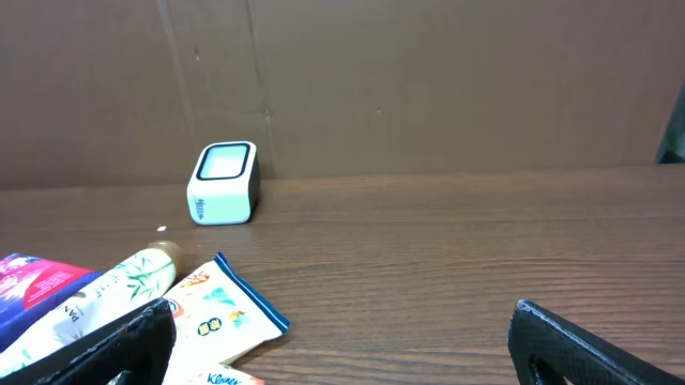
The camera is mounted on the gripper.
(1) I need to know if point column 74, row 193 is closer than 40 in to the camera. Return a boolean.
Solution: true
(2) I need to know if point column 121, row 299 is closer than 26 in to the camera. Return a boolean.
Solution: true
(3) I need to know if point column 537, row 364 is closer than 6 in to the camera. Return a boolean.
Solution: true
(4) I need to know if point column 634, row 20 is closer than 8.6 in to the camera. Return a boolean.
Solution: false
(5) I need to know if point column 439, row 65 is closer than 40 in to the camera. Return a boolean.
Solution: true
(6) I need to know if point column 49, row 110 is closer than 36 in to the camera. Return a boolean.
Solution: true
